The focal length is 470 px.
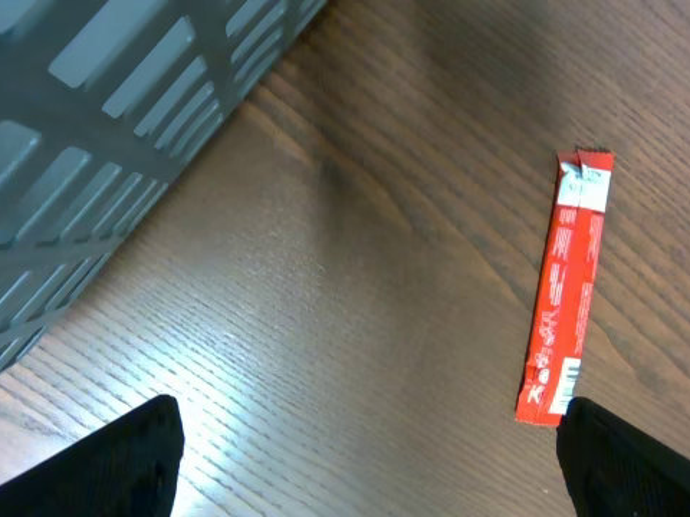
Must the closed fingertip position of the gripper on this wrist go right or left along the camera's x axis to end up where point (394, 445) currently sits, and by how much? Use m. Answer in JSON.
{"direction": "right", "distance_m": 0.024}

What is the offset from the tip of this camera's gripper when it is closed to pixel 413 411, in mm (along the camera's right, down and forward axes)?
(34, 50, 159)

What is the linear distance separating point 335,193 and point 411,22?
104 millimetres

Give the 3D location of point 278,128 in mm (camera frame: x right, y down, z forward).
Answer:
(-35, -68, 247)

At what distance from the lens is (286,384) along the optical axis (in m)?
0.25

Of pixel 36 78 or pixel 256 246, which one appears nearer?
pixel 36 78

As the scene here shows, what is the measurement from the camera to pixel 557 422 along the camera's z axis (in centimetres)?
25.5

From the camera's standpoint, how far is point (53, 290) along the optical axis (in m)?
0.18

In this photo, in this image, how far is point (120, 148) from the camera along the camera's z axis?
0.14 meters

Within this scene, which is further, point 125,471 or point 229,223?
point 229,223

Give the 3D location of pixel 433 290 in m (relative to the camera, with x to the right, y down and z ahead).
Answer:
(0.049, 0.018, 0.255)

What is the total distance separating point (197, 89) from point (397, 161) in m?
0.12

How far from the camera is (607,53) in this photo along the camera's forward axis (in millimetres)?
264

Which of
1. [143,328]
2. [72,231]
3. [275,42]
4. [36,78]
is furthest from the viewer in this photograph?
[143,328]

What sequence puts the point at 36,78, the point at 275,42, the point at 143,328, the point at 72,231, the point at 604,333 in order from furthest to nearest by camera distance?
the point at 604,333, the point at 143,328, the point at 275,42, the point at 72,231, the point at 36,78

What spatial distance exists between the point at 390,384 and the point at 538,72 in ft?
0.64

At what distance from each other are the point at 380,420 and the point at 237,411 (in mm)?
76

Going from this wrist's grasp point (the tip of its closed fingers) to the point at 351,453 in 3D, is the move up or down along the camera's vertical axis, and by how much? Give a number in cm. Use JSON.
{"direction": "down", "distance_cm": 7.2}

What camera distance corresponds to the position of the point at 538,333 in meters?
0.25

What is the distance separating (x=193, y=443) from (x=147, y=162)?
0.495 feet

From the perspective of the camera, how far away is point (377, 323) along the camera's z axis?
0.25 m

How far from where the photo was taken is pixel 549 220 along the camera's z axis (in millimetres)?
261

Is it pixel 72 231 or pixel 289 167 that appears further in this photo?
pixel 289 167

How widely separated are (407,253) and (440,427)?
9.8cm

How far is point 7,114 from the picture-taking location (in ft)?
0.26

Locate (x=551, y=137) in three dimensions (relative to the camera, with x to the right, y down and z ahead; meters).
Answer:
(0.118, -0.070, 0.261)

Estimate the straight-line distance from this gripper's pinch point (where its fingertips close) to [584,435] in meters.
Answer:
0.04
